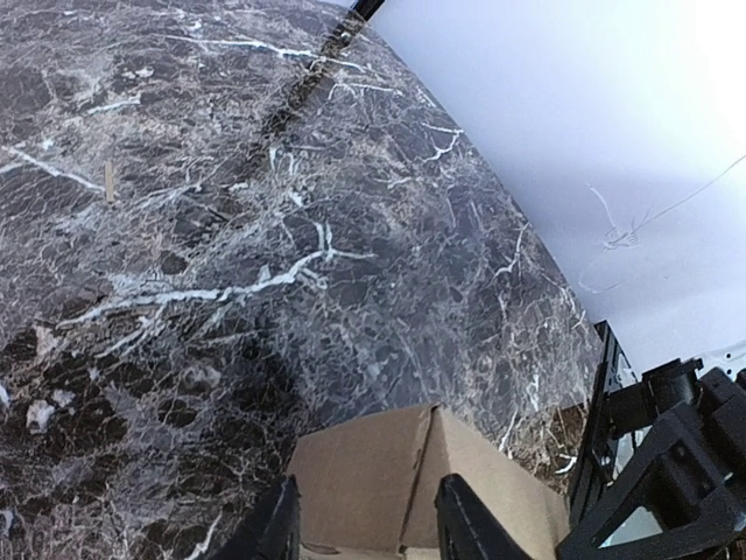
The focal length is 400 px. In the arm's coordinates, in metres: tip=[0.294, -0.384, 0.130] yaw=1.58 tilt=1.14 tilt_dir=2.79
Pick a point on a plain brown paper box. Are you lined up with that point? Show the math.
Plain brown paper box: pixel (368, 473)
Spot straight below the gripper: (228, 500)
Error right in the picture ≈ 0.020 m
Error up in the picture ≈ 0.010 m
Picture right, in the arm's axes = (cos(yaw), sin(yaw)) = (cos(1.58), sin(1.58)) = (-0.009, 1.000)
Picture up, in the arm's axes = (-sin(yaw), cos(yaw)) = (-1.000, -0.009)
Move = error right × picture right + error up × picture up = 0.020 × (-0.009, 1.000) + 0.010 × (-1.000, -0.009) = (-0.010, 0.020) m
Target = tip + move = (0.294, -0.384) + (-0.010, 0.020) = (0.284, -0.364) m
Distance to move = √((-0.010)² + 0.020²) = 0.022 m
Lined up (within 0.02 m)? 0.022 ≥ 0.02, so no
